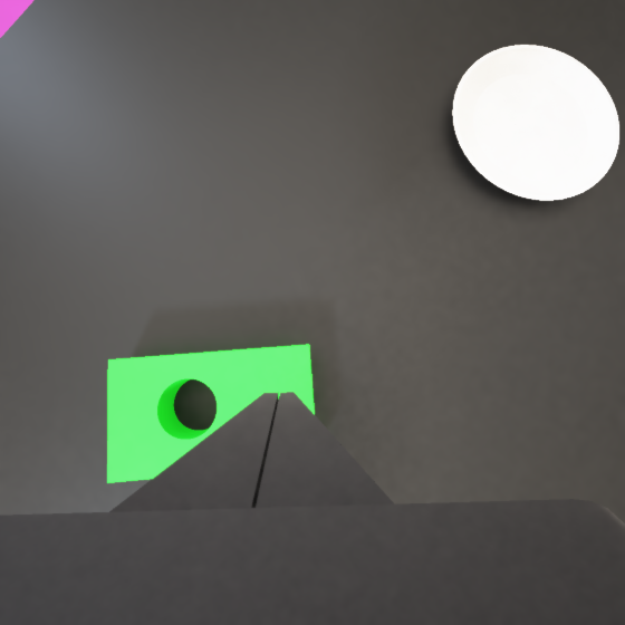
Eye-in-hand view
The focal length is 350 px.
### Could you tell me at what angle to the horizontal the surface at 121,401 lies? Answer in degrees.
Approximately 0 degrees.

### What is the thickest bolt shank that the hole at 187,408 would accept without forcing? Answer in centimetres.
Approximately 3.5 cm.

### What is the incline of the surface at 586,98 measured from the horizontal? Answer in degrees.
Approximately 19 degrees.

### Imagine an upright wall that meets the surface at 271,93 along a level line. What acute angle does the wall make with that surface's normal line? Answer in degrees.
Approximately 0 degrees.

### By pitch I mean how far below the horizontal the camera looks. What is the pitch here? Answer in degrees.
Approximately 81 degrees.

